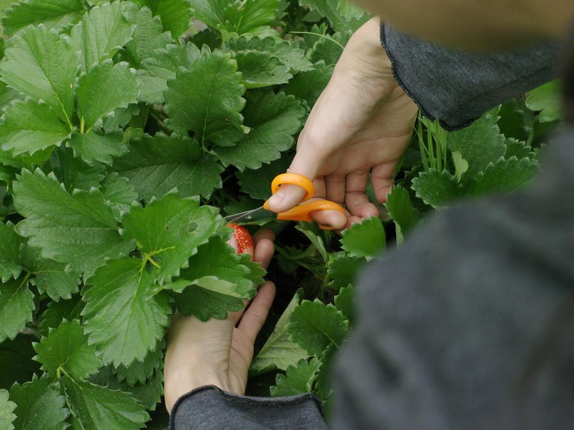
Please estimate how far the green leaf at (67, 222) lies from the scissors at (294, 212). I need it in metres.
It comes to 0.20 m.
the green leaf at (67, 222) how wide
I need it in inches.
Approximately 3 in.
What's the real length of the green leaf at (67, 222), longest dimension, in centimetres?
Looks like 10 cm.
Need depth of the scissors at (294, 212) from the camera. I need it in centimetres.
Close to 83 cm.
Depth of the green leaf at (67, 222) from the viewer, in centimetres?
Depth: 78 cm.
